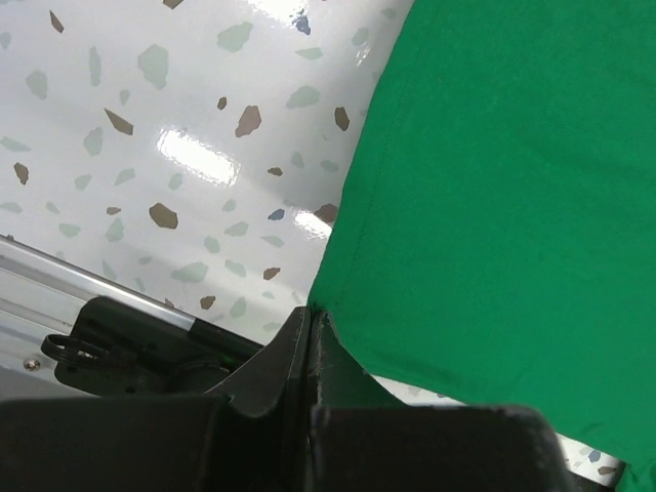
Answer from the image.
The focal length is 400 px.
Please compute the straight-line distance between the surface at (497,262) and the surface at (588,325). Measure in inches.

Around 3.9 in

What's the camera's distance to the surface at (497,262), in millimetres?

Around 274 mm

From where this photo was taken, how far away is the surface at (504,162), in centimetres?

Around 24.9 cm

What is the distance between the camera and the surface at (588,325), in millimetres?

Around 301 mm

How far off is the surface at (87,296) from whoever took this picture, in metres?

Around 0.261 m

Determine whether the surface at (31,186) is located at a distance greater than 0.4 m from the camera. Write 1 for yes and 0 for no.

0

